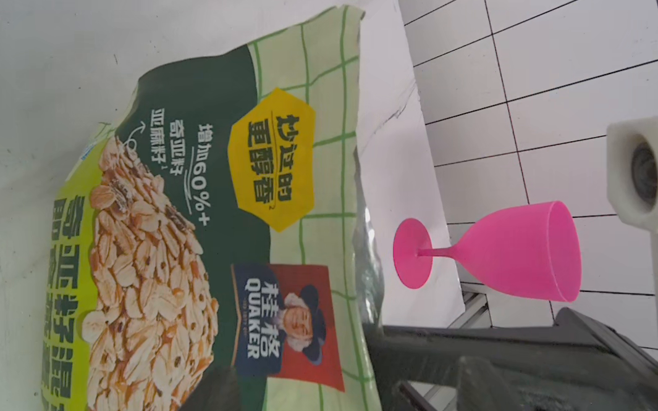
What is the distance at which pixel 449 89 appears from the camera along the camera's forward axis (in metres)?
0.56

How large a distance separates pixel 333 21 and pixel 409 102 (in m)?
0.40

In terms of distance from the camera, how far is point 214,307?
0.543ft

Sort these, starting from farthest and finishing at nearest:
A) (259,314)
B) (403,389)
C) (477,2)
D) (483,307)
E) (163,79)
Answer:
(483,307)
(477,2)
(163,79)
(259,314)
(403,389)

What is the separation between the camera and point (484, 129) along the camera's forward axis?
1.772 ft

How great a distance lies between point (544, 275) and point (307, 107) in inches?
11.76

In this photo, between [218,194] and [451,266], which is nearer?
[218,194]

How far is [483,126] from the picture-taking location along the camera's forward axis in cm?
53.9

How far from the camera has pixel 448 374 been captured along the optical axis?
0.12 m

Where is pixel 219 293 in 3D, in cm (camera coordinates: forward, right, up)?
(16.4, -4.1, -3.0)

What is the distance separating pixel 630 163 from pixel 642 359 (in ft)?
0.17

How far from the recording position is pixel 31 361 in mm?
243

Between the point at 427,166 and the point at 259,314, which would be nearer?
the point at 259,314

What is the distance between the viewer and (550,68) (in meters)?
0.47

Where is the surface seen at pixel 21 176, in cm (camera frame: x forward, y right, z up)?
(24.0, -17.6, 1.7)

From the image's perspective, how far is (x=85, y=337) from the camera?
0.610 ft

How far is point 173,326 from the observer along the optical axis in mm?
172

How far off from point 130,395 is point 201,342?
36 mm

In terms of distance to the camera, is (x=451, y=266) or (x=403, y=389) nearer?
(x=403, y=389)

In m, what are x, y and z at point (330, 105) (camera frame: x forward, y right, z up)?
(0.138, 0.001, 0.032)

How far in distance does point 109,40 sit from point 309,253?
0.747 feet

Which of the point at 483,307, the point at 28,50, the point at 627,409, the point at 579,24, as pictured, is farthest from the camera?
the point at 483,307
